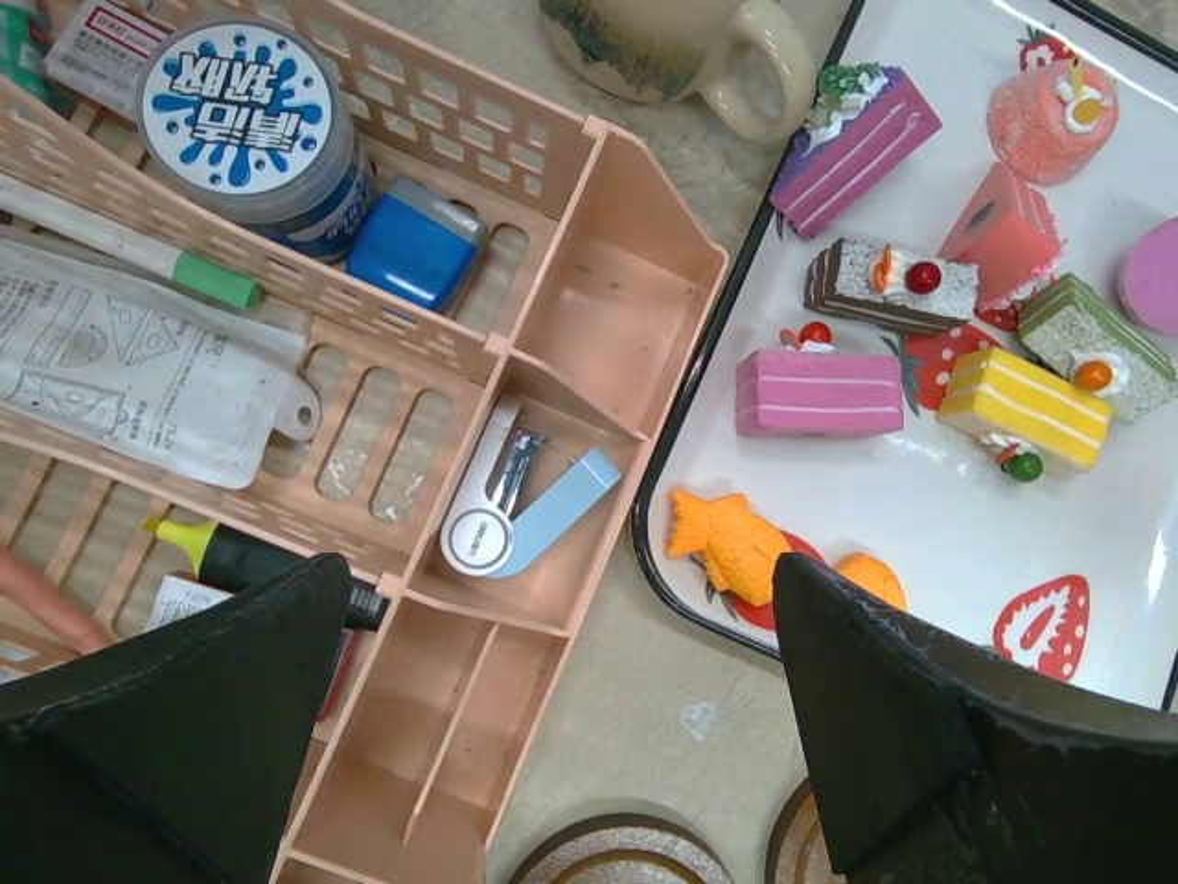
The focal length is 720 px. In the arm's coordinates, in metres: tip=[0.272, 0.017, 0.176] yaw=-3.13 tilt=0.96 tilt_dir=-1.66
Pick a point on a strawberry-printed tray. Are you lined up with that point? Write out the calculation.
Strawberry-printed tray: at (1053, 571)
Where the gripper would land if it went straight down: (530, 555)
Gap right in the image ≈ 0.251 m
Gap up in the image ≈ -0.011 m
Image right, in the arm's axes = (cos(yaw), sin(yaw)) = (cos(-3.13), sin(-3.13)) = (-1.000, -0.012)
Image up, in the arm's axes = (-sin(yaw), cos(yaw)) = (0.012, -1.000)
Move = gap right × image right + gap up × image up = 0.251 × (-1.000, -0.012) + (-0.011) × (0.012, -1.000) = (-0.251, 0.008) m
Goal = tip + move = (0.272, 0.017) + (-0.251, 0.008) = (0.021, 0.025) m
Length of the move = √((-0.251)² + 0.008²) = 0.251 m
Lined up (within 0.02 m)? 0.251 ≥ 0.02, so no
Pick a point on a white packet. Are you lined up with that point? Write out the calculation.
White packet: at (177, 385)
Where the gripper would land if it went straight down: (530, 555)
Gap right in the image ≈ -0.129 m
Gap up in the image ≈ 0.062 m
Image right, in the arm's axes = (cos(yaw), sin(yaw)) = (cos(-3.13), sin(-3.13)) = (-1.000, -0.012)
Image up, in the arm's axes = (-sin(yaw), cos(yaw)) = (0.012, -1.000)
Move = gap right × image right + gap up × image up = -0.129 × (-1.000, -0.012) + 0.062 × (0.012, -1.000) = (0.130, -0.060) m
Goal = tip + move = (0.272, 0.017) + (0.130, -0.060) = (0.402, -0.043) m
Length of the move = √(0.130² + (-0.060)²) = 0.143 m
Lined up (within 0.02 m)? 0.143 ≥ 0.02, so no
